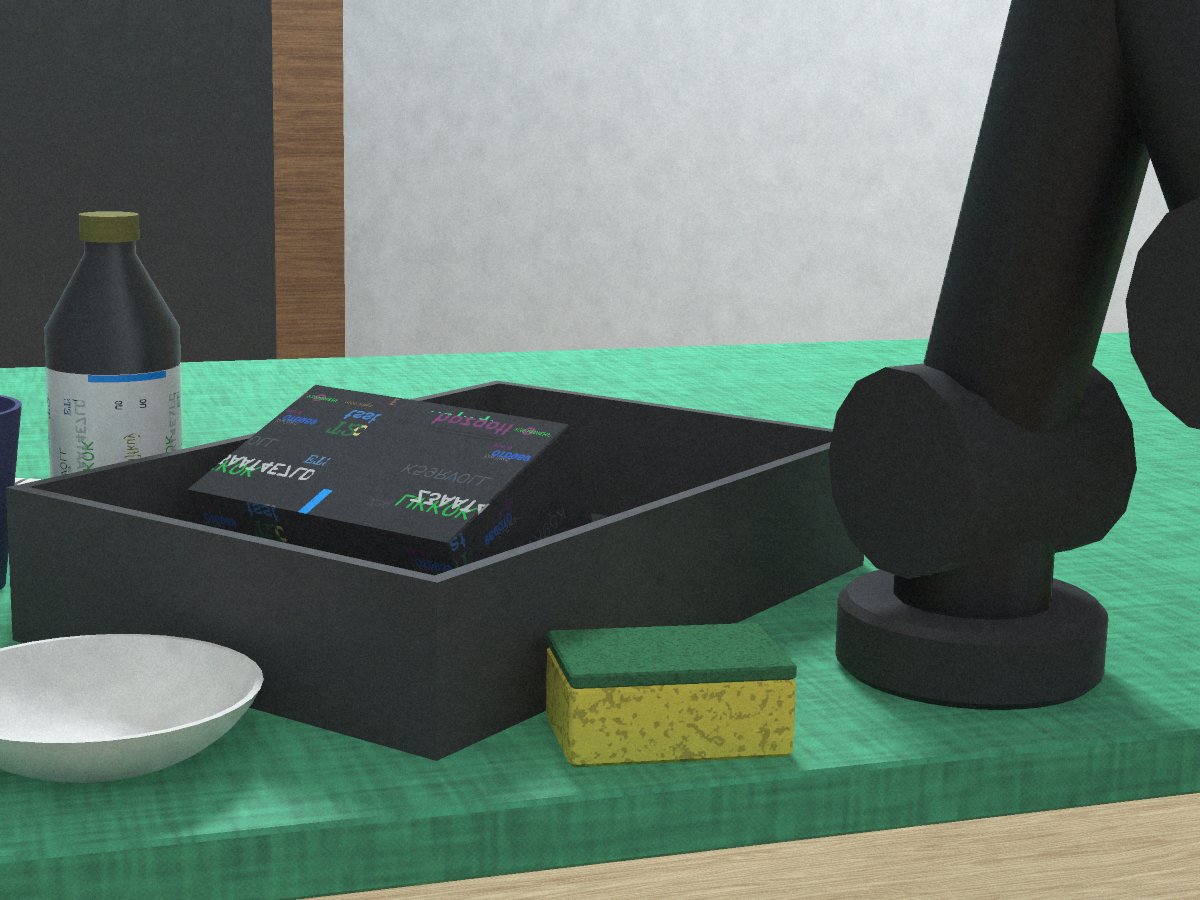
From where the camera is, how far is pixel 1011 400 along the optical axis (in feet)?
2.780

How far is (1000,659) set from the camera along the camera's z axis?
85.4 cm

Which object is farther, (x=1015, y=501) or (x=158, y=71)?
(x=158, y=71)

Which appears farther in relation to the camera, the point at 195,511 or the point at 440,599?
the point at 195,511

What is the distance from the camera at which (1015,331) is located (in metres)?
0.835

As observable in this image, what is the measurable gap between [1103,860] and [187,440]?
4.834 feet

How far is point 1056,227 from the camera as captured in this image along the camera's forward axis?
815 mm

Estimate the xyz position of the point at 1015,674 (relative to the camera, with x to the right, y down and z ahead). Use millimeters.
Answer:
(183, 99, 856)

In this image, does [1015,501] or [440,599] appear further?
[1015,501]

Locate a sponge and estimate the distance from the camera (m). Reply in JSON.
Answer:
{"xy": [669, 694], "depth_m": 0.784}

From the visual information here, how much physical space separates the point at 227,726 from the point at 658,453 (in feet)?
1.460

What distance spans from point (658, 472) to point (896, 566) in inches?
11.75

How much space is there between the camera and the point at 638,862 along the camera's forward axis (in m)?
2.383

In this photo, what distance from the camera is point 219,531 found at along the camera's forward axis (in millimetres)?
844

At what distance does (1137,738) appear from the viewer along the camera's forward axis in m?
0.834

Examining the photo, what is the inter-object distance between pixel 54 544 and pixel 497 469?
0.682 ft

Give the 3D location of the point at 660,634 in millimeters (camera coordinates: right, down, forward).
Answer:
(26, 79, 830)

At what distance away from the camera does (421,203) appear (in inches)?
190.93
